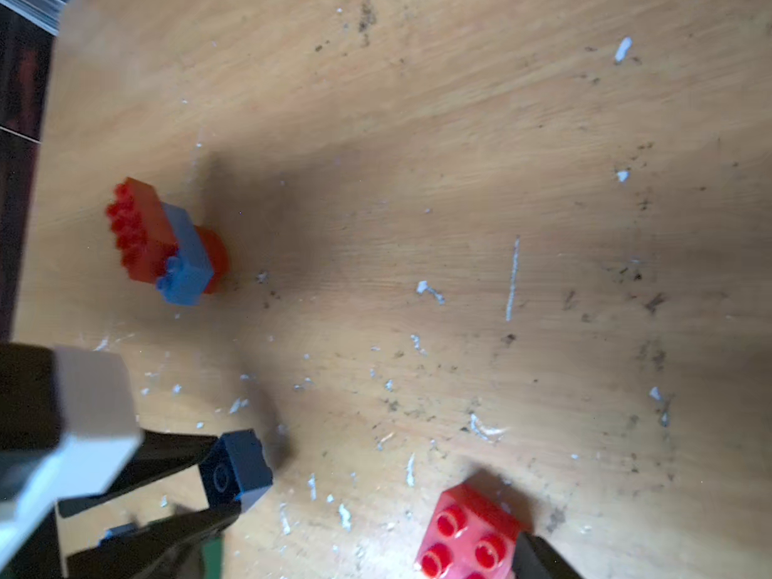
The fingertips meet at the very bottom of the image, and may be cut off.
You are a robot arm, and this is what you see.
[request] Please estimate the fingertips' distance from the red square at x=467, y=552. In centimetres, please. Reply in plain English.
[reply] Straight-line range from the fingertips to the red square at x=467, y=552: 7.5 centimetres.
